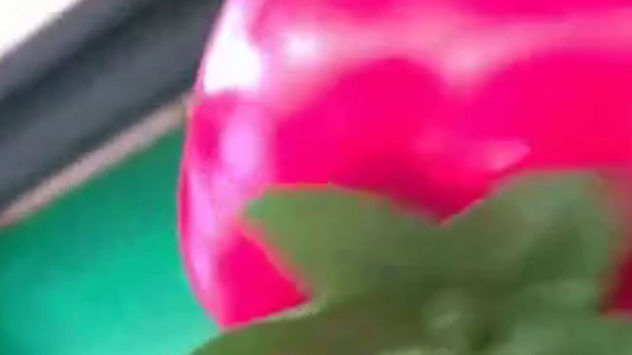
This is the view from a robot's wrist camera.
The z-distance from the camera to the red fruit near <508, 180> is 63mm.
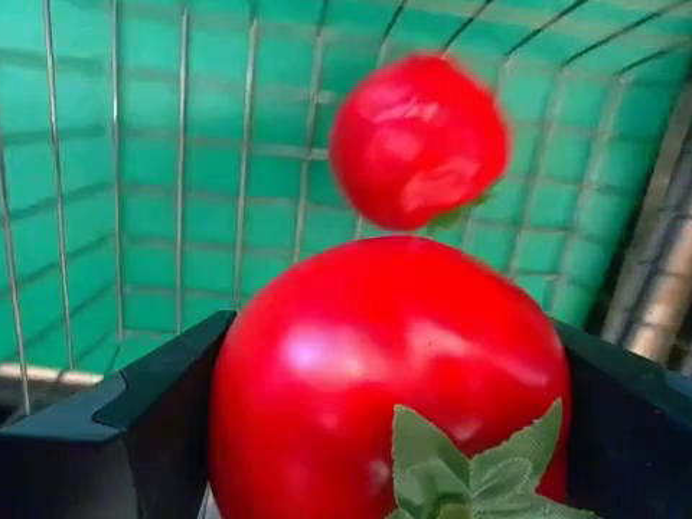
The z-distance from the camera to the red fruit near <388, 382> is 69mm.
